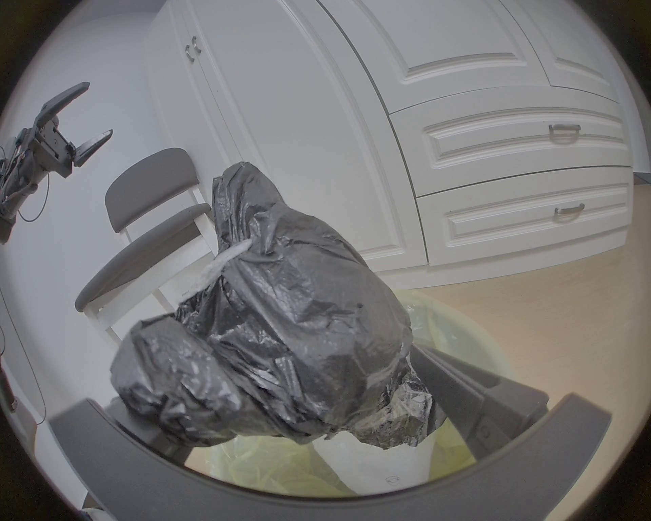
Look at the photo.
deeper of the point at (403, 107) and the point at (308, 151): the point at (308, 151)
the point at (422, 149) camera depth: 287 millimetres
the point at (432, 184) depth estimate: 315 millimetres
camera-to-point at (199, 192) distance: 549 millimetres
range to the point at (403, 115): 263 millimetres
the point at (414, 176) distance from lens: 323 millimetres
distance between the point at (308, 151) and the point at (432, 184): 290 millimetres
